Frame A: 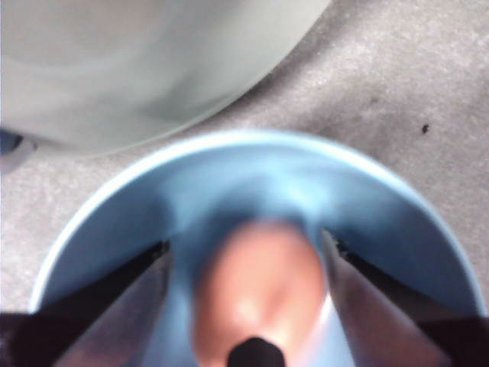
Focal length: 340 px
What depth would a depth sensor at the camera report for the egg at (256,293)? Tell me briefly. About 111 millimetres from the camera.
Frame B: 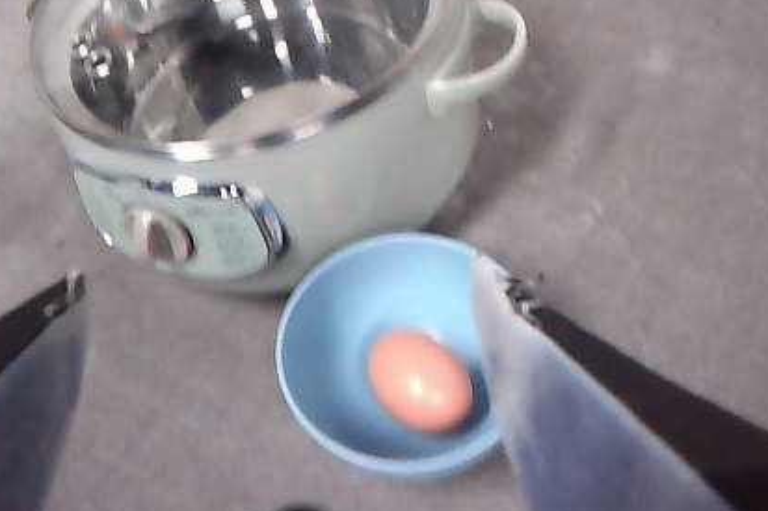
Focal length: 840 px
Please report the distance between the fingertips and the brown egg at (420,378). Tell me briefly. 279 millimetres, roughly.
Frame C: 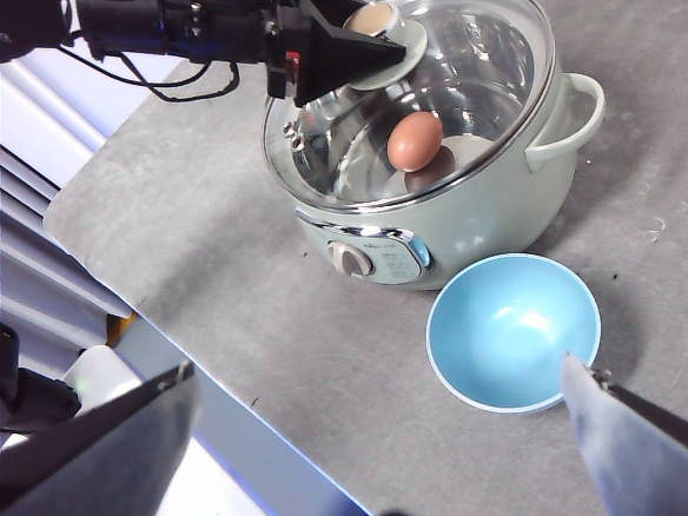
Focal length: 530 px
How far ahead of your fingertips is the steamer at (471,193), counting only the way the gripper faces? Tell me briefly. Around 238 millimetres forward.
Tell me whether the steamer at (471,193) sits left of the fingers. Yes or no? No.
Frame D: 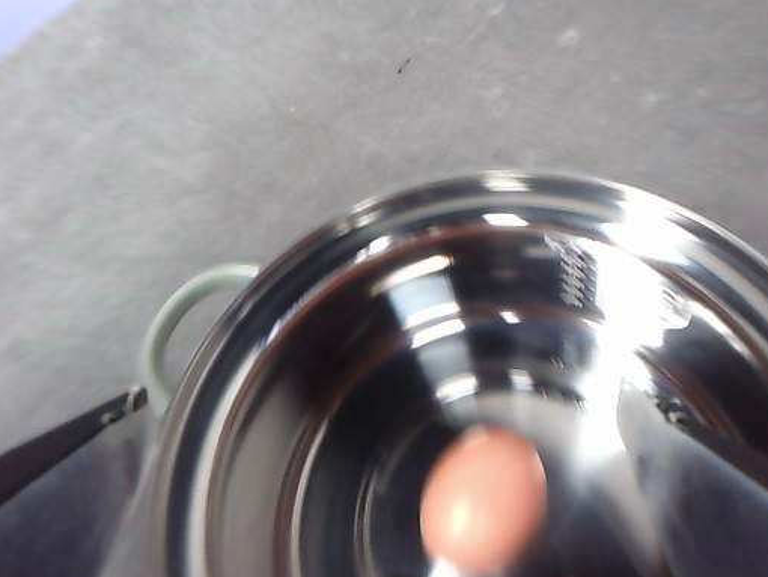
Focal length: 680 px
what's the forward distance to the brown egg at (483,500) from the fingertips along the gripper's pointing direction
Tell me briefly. Approx. 92 millimetres.
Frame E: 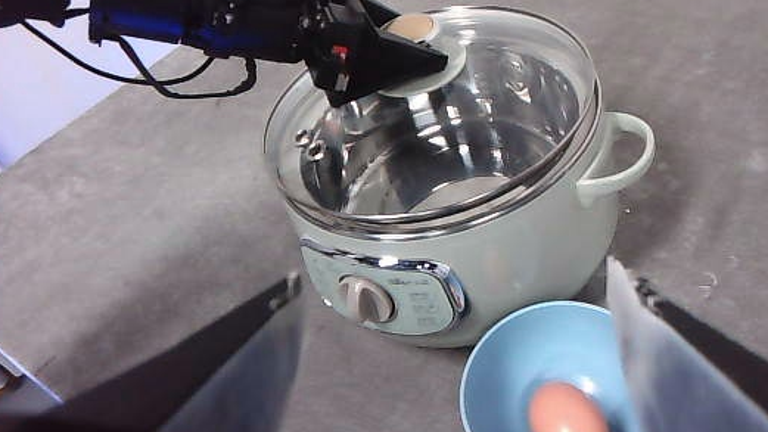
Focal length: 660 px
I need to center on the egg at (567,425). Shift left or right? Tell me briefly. Hmm, right.
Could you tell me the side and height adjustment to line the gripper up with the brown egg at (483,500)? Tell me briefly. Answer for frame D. Translate 34 millimetres to the right and 99 millimetres down.
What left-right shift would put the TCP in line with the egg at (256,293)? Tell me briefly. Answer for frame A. 2 millimetres to the right or so.
